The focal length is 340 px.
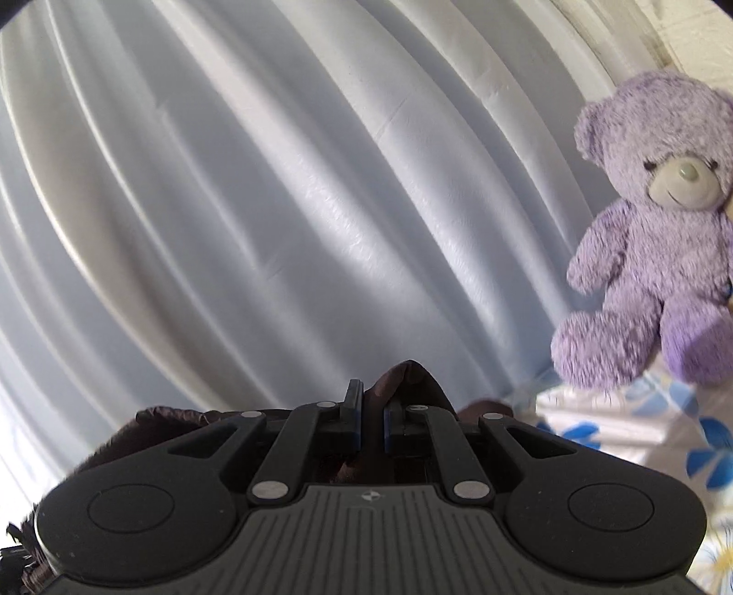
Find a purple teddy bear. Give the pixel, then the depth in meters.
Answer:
[650, 238], 0.289 meters

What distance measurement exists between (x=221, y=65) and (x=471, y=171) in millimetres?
394

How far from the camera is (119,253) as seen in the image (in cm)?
41.1

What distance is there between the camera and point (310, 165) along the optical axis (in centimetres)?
41.7

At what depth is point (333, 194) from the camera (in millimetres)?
433

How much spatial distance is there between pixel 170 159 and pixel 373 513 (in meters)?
0.525

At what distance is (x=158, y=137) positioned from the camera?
375mm

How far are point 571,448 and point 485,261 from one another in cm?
43.3

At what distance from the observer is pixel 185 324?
472 millimetres

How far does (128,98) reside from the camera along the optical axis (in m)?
0.338

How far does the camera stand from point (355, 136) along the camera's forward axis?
1.340 ft

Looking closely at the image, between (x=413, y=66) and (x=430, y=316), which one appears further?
(x=430, y=316)

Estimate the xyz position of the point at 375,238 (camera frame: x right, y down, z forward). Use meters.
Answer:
(0.003, -0.112, 0.457)

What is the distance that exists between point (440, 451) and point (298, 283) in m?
0.432

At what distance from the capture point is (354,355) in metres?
0.524

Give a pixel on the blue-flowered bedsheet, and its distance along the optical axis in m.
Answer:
(618, 420), 0.297 m

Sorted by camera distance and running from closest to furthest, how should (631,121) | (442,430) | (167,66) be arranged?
(442,430) < (631,121) < (167,66)

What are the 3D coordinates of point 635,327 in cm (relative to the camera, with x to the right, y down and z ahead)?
(31.5, 0.9, 31.8)

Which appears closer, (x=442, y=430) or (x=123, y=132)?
(x=442, y=430)
